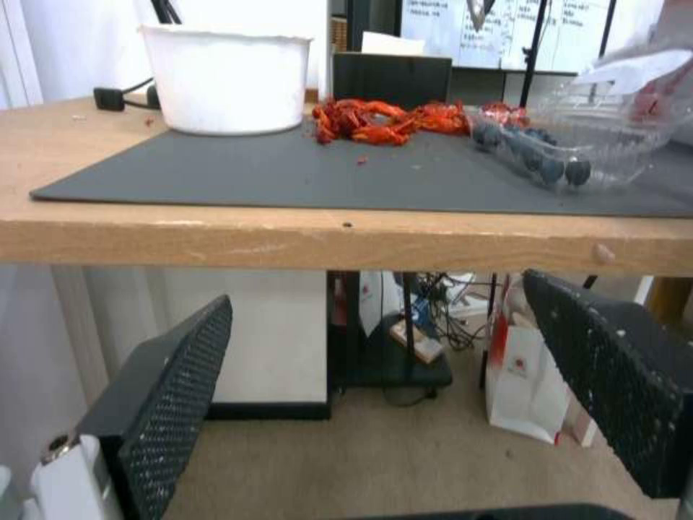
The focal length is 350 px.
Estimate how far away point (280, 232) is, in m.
0.225
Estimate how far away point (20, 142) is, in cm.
38.3
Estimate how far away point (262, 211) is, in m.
0.245
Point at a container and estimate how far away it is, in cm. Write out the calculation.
Position in the image: (224, 84)
Endpoints: (153, 75), (304, 90)
Apparent size = sqrt((304 - 153)**2 + (90 - 75)**2) = 152 px
Physical size ~ 18.6 cm
Distance = focal length * physical size / apparent size = 350 * 18.6 / 152 = 42.8 cm
